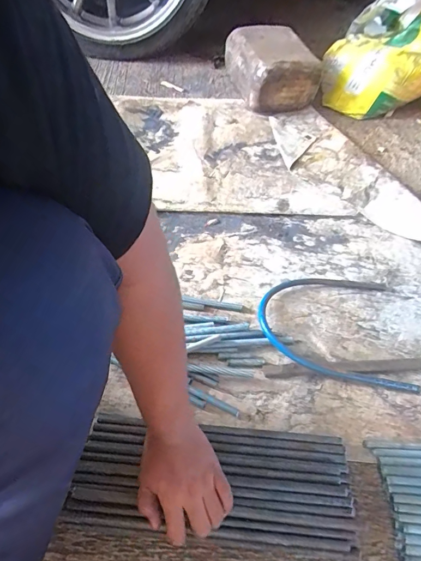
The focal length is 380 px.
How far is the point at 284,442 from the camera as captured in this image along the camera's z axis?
52.7 cm

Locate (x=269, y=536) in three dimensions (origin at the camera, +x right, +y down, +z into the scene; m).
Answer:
(0.068, 0.306, 0.445)

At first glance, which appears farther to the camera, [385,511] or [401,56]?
[401,56]

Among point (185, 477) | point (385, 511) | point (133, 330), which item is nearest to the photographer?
point (133, 330)

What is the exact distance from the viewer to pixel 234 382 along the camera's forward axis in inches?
23.03

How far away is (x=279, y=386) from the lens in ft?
1.928

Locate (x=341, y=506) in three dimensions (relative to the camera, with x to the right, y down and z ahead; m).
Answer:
(0.155, 0.275, 0.464)

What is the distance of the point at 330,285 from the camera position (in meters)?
0.718

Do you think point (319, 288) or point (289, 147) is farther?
point (289, 147)

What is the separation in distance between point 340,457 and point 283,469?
0.082 meters

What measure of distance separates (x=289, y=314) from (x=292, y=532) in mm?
330

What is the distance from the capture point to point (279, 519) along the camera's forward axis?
449mm

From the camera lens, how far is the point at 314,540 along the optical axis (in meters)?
0.448

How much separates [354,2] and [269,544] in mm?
1899

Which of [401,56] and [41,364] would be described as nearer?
[41,364]

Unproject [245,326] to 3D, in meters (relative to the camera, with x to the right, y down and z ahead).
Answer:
(0.054, 0.079, 0.638)

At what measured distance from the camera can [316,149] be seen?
0.952 metres

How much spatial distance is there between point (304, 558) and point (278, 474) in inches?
3.72

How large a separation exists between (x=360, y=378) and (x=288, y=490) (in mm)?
217

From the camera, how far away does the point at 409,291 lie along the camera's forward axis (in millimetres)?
732

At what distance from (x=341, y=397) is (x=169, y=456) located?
293 mm

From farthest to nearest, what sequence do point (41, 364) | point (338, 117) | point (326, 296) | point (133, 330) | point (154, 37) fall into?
point (154, 37) > point (338, 117) > point (326, 296) > point (133, 330) > point (41, 364)

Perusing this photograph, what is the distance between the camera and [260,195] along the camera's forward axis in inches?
33.68
